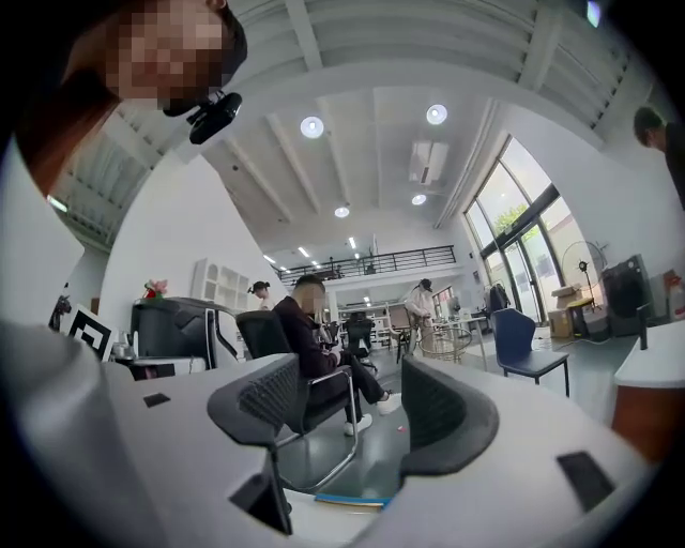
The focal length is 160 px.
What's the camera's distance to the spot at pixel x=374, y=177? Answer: 533.7 centimeters
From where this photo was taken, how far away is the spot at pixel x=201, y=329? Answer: 84.2 centimeters
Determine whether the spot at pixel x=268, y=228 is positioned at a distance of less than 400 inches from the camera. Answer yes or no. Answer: yes
